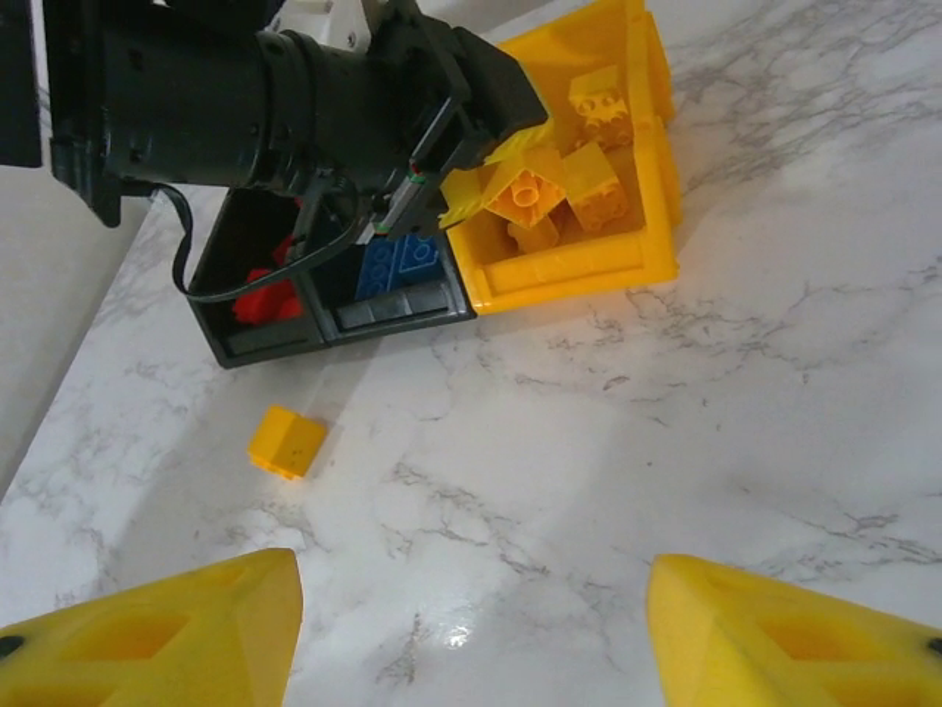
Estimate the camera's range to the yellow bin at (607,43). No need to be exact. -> approx. 362 mm
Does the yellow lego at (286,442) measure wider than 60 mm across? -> no
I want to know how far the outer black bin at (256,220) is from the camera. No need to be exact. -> approx. 509 mm
